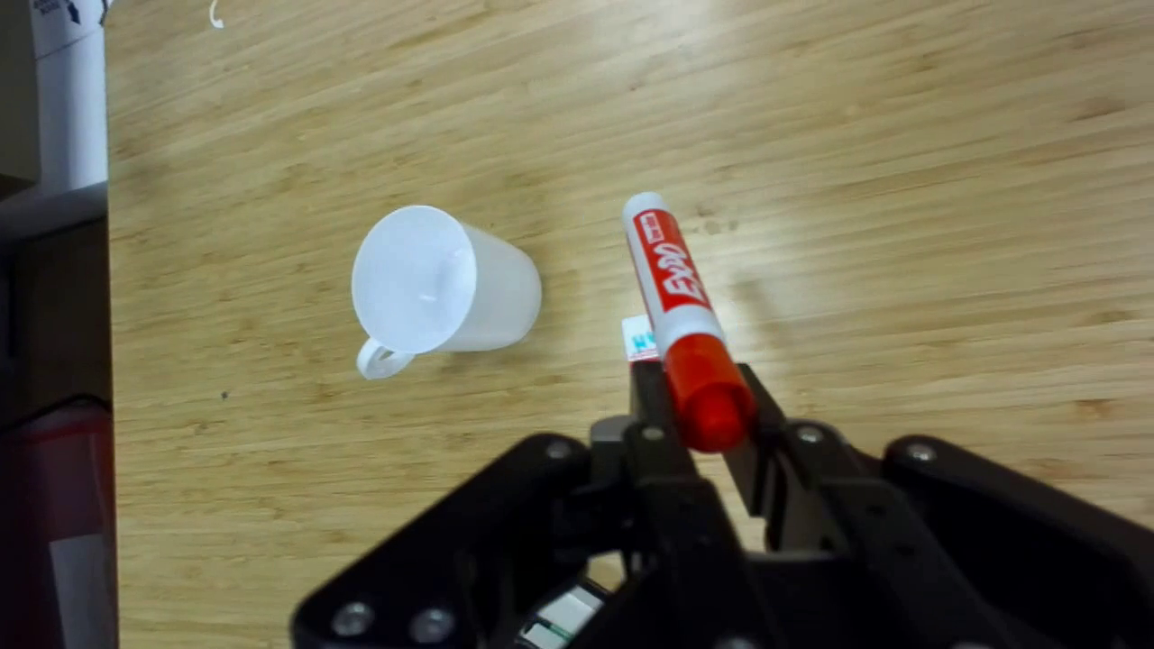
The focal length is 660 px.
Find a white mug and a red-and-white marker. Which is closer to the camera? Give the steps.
White mug: at (446, 285), depth: about 39.3 cm
Red-and-white marker: at (715, 404), depth: about 14.6 cm
Compare the depths: 14.6 < 39.3
Answer: red-and-white marker
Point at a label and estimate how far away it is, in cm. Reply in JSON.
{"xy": [659, 235], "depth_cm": 20.5}
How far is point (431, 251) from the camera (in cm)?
36.1
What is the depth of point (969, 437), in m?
0.306
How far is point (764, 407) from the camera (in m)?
0.143
